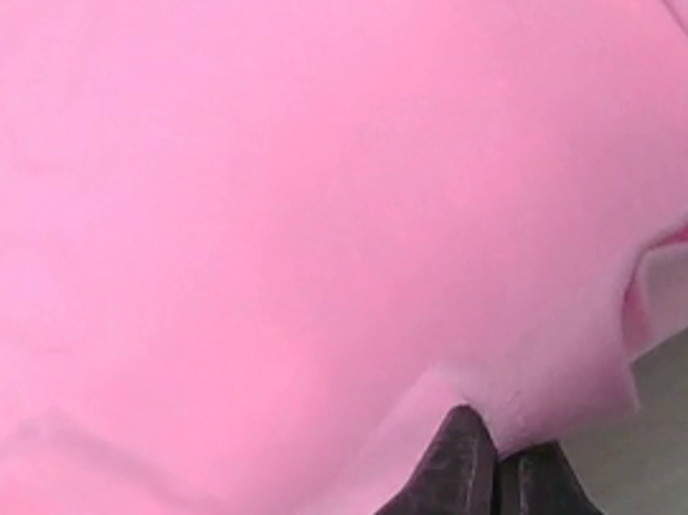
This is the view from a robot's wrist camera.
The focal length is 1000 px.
Query: Tell me the distance between the camera and point (262,275). Roughly is fine.
Result: 331 mm.
Query: depth from camera for point (519,450)
Roughly is fine.
Result: 120 mm.
Query: Can you tell how far point (382,437) is from the camera? Roughly is fine.
Result: 307 mm.
